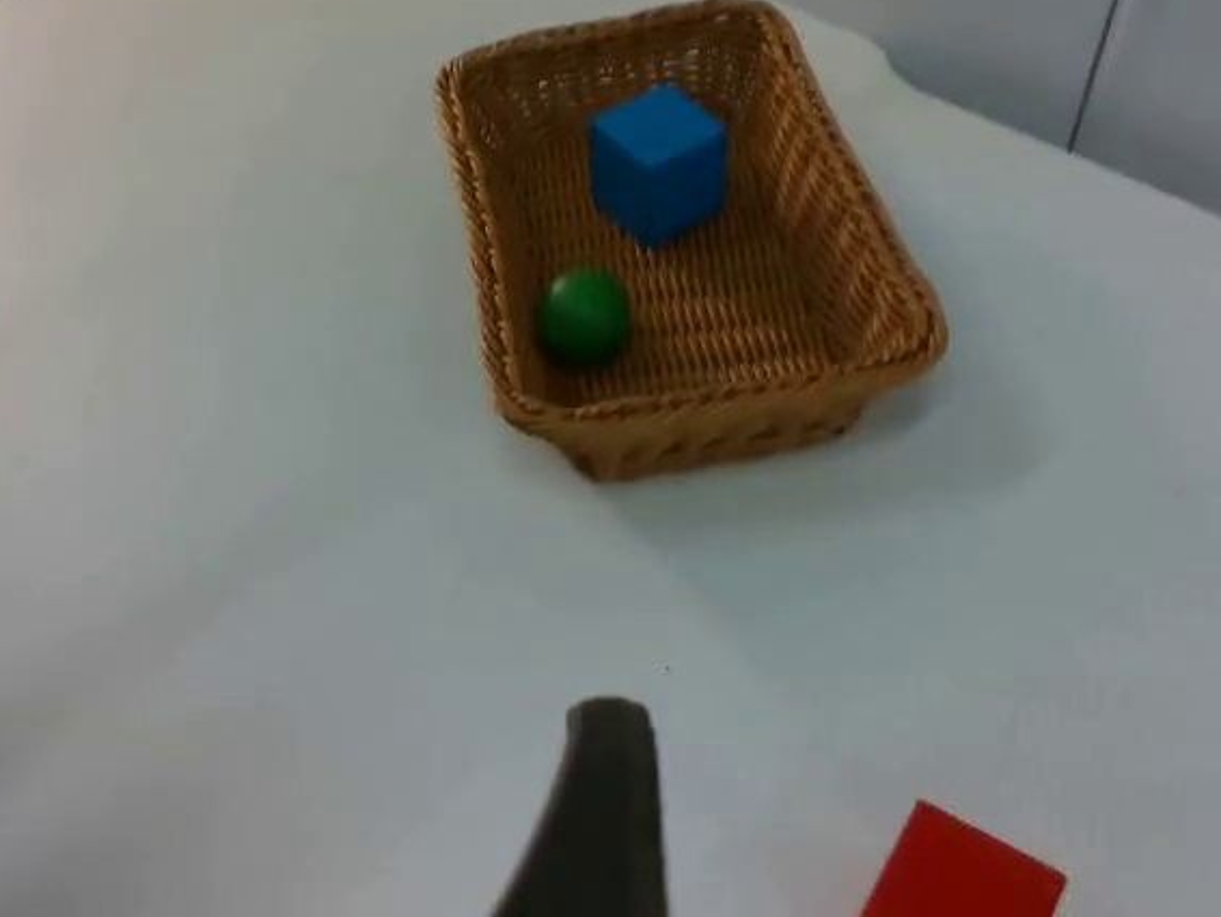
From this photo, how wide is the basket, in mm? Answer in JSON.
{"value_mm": 188}
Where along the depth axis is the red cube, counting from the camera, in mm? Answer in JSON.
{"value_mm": 409}
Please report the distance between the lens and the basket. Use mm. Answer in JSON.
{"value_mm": 557}
